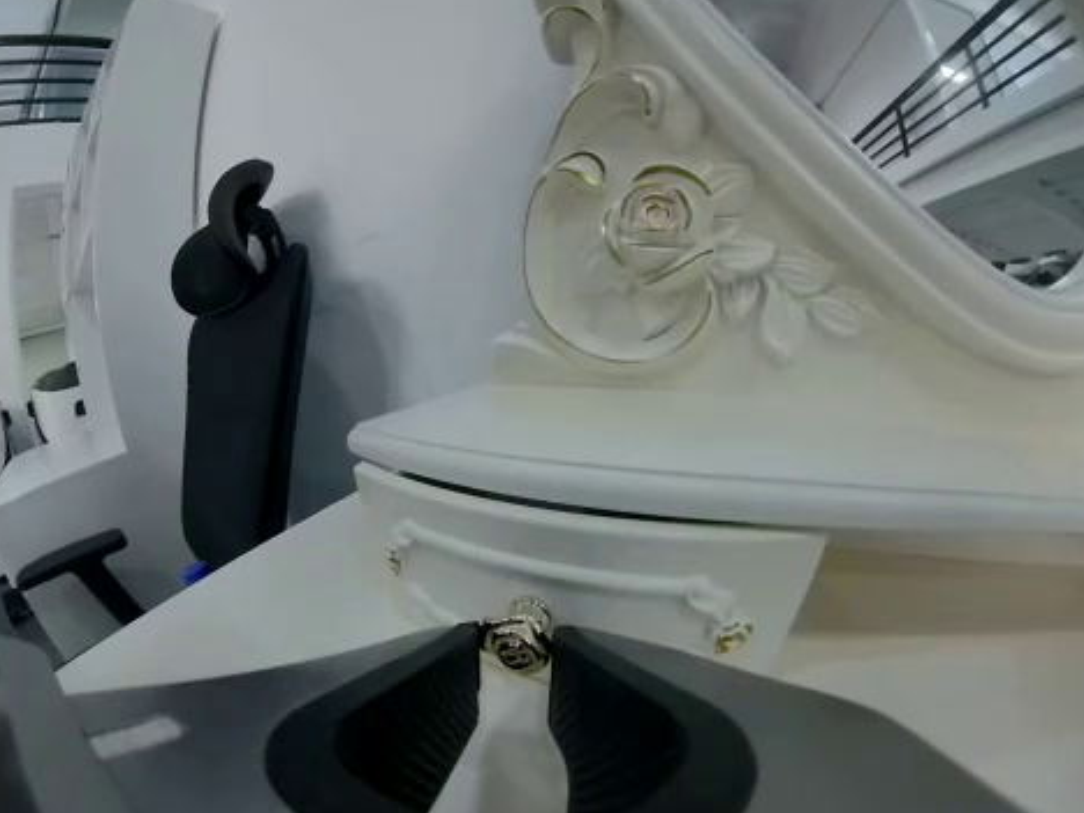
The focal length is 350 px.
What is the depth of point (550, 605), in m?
0.111
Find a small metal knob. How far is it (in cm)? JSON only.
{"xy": [519, 638], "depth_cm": 10.2}
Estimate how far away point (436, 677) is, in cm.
8.2
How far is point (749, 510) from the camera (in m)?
0.084
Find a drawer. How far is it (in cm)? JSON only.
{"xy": [721, 594], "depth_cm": 10.3}
